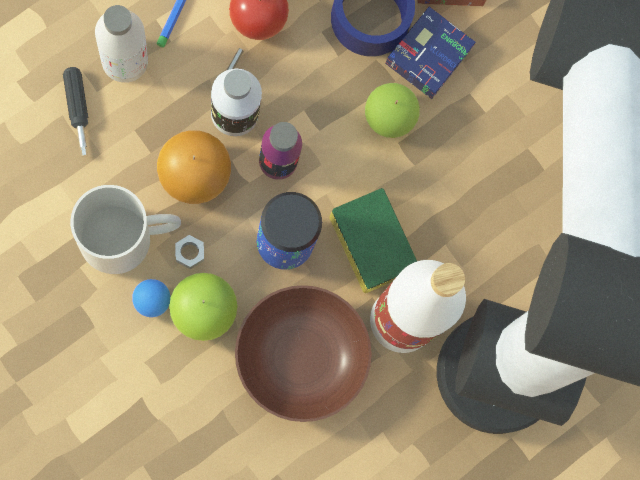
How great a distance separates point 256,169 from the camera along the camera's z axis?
5.199 ft

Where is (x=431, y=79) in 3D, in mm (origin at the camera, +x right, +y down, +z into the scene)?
(131, -189, 1596)

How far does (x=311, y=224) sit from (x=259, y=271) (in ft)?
0.45

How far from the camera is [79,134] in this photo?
156.0 cm

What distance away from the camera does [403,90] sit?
1.56 metres

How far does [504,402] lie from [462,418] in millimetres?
130

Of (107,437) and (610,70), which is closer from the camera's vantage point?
(610,70)

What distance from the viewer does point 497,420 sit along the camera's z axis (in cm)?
151.8

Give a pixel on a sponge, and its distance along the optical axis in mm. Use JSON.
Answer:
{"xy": [372, 239], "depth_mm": 1539}

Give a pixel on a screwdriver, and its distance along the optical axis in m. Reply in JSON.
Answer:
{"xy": [76, 104], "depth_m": 1.560}

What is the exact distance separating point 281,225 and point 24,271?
311mm

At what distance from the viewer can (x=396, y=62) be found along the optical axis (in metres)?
1.60

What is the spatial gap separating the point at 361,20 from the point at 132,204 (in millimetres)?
362

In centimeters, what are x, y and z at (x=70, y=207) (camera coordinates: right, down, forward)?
(-28.6, -3.7, 155.8)

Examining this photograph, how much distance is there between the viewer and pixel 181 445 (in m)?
1.52

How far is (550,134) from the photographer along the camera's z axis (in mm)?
1623

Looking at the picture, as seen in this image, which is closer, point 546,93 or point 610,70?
point 610,70

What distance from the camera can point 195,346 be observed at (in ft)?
5.05

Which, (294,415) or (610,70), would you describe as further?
(294,415)
